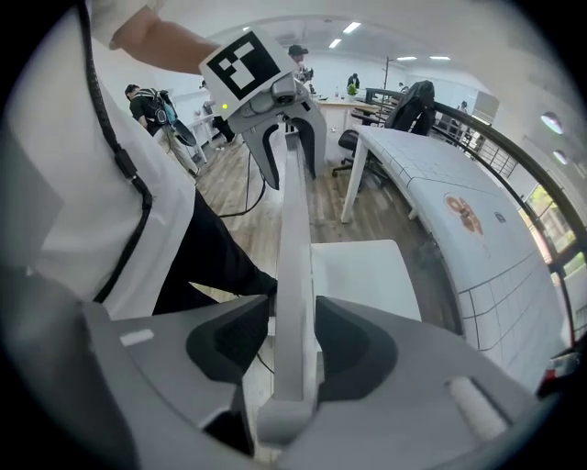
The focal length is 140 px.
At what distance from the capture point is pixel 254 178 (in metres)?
1.72

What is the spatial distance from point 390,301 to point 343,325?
0.52m

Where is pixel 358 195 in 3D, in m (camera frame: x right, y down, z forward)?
(0.688, -0.362, 1.370)

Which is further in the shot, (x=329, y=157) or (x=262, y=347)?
(x=329, y=157)

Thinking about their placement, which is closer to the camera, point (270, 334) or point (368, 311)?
point (368, 311)

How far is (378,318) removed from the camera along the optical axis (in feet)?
0.18

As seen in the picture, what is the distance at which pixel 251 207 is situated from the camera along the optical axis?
1386 mm

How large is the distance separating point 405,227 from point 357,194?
592 mm

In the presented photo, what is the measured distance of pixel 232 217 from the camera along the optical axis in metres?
1.33

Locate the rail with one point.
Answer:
(293, 230)

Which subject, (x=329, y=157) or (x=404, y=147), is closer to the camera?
(x=404, y=147)

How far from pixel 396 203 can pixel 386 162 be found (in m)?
1.15

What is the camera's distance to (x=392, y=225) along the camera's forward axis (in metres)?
1.11

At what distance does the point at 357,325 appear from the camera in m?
0.06

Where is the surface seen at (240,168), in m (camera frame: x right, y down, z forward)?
(-0.803, -0.946, 1.953)

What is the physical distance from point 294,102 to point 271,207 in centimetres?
124.7

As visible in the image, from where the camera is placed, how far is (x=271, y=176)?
19.9cm

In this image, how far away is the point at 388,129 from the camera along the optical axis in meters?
0.58
